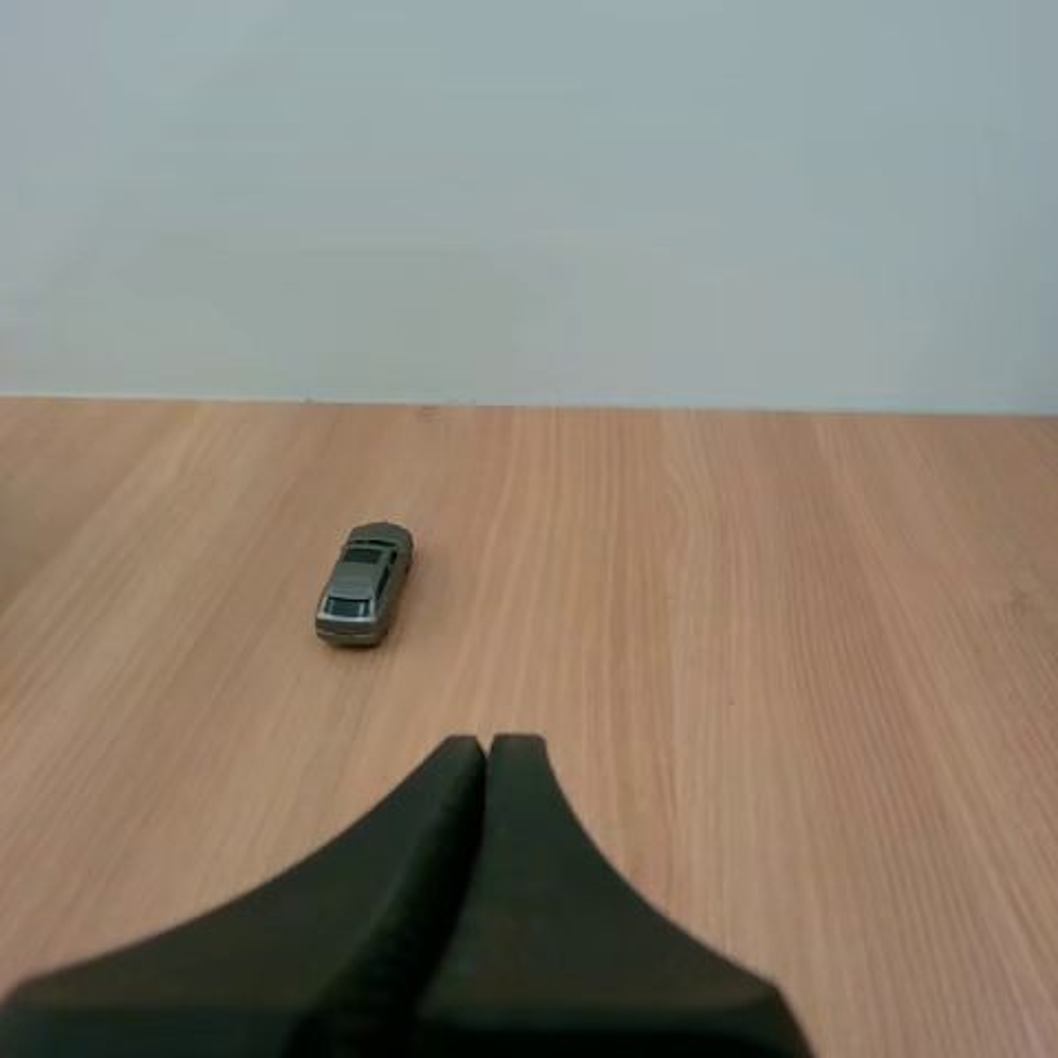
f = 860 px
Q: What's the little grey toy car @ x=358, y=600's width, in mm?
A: I'd estimate 26 mm.
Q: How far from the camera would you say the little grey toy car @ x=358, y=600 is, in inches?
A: 12.4 in, roughly.
